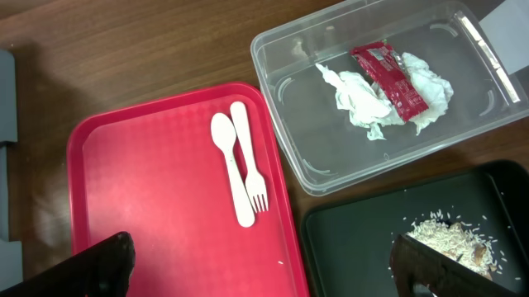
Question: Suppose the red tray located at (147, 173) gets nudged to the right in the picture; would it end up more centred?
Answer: yes

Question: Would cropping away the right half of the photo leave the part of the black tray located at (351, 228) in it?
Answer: no

